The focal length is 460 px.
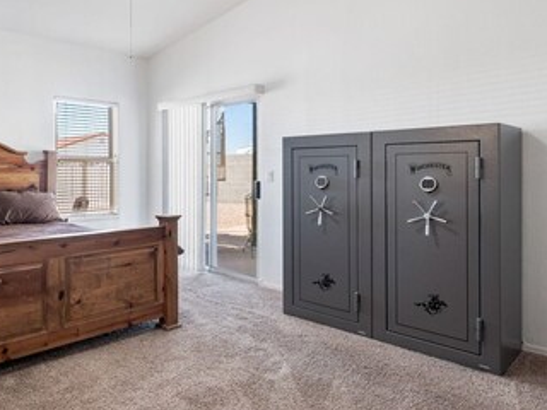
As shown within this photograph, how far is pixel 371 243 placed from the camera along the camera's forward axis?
3381 mm

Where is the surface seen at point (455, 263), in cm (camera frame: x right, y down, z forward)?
(106, 34, 305)

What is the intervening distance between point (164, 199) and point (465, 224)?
352 centimetres

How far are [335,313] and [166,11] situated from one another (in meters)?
3.28

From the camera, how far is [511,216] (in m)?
3.08

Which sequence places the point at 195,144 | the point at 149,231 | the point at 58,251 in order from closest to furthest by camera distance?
1. the point at 58,251
2. the point at 149,231
3. the point at 195,144

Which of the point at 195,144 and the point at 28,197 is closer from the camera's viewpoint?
the point at 28,197

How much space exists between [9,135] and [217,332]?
3.00m

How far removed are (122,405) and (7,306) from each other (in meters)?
0.87

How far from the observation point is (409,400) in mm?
2534

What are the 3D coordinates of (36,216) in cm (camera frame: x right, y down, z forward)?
(-221, 11, 396)

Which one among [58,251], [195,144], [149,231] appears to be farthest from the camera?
[195,144]

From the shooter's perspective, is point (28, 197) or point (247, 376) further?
point (28, 197)

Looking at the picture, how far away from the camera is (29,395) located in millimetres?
2219

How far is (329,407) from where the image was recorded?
2.39m

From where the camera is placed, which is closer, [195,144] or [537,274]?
[537,274]

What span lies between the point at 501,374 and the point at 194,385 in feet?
5.69

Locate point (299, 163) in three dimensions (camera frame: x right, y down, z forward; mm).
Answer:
(178, -343, 3715)

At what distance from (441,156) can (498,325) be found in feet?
3.33

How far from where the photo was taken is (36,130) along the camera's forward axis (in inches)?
179

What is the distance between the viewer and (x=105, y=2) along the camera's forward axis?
403cm

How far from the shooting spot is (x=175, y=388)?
2433 millimetres

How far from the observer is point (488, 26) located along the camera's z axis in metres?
3.28
